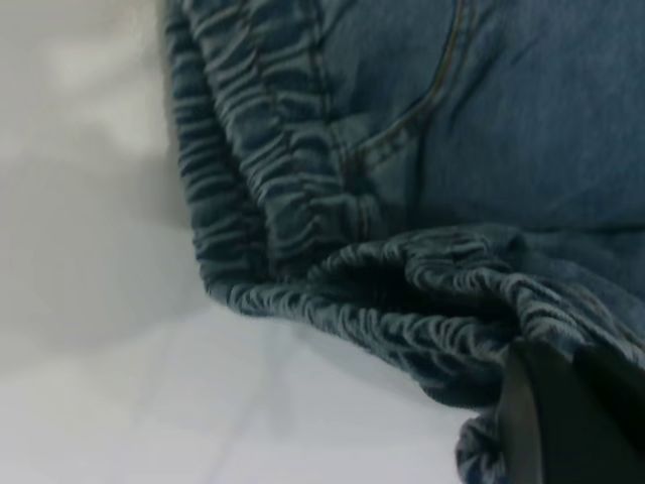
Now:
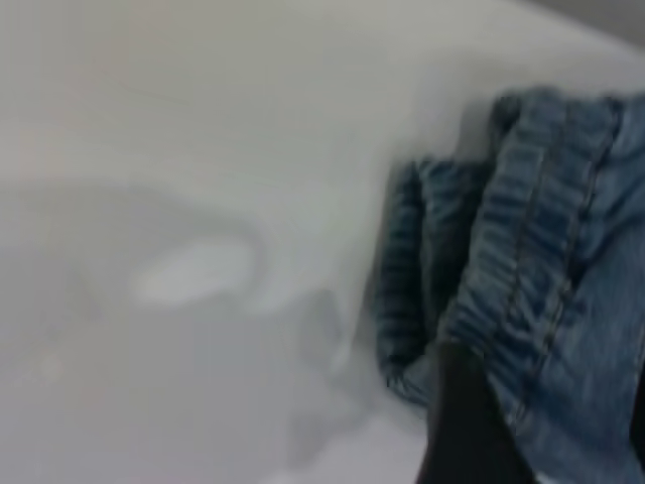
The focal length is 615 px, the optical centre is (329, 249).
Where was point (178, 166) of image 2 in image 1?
out of view
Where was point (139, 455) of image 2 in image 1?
out of view
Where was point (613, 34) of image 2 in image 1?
out of view
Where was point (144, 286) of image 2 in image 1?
out of view
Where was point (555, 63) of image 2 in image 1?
out of view
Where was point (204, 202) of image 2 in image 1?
out of view
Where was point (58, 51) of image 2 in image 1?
out of view
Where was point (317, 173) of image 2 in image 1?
out of view
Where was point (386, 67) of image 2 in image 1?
out of view
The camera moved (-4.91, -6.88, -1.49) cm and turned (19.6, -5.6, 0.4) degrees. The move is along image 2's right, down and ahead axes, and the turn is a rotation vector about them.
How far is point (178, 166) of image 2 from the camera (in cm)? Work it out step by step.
In image 1: out of view, so can't triangulate
Depth ≈ 21.5 cm
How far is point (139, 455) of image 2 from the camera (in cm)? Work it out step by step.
In image 1: out of view, so can't triangulate
Depth ≈ 19.9 cm
